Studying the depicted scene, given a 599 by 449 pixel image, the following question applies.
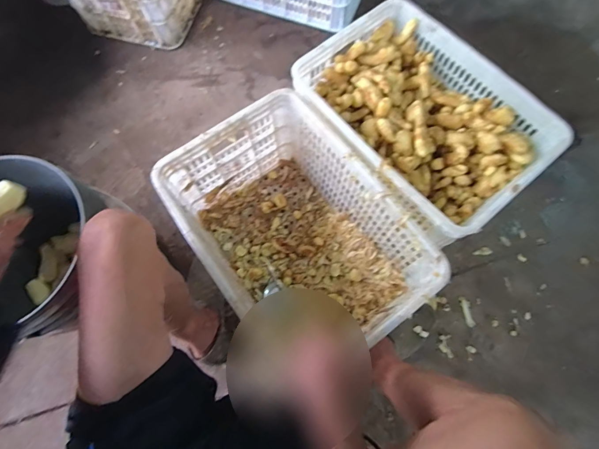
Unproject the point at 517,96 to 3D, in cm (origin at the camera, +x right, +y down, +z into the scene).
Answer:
(48.7, -28.6, 74.5)

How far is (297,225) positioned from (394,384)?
1.540 ft

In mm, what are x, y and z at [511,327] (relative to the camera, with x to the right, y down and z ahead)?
(543, 264, 852)

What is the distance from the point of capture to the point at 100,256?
1.404ft

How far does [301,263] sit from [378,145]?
0.354 metres

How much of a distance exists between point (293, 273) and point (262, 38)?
831 millimetres

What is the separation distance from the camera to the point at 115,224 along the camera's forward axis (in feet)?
1.444

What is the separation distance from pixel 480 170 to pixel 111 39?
4.073 feet

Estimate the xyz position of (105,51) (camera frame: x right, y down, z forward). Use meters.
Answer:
(-0.667, -0.596, 1.145)

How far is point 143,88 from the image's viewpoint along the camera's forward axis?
1.089 metres

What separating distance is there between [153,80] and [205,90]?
7.25 inches

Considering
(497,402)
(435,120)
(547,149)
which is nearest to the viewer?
(497,402)

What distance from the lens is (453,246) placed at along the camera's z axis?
37.18 inches

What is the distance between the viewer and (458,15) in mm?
1211

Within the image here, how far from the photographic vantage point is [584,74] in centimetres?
110.2

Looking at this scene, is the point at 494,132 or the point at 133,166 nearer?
the point at 494,132

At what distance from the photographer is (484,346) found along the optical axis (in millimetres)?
837

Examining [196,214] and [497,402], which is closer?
[497,402]

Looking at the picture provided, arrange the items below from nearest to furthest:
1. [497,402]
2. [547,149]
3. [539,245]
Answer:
[497,402] → [547,149] → [539,245]

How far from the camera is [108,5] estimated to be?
3.430 ft

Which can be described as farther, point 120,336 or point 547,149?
point 547,149

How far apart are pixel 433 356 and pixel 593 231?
1.915 ft

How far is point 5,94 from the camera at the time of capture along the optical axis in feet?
3.615
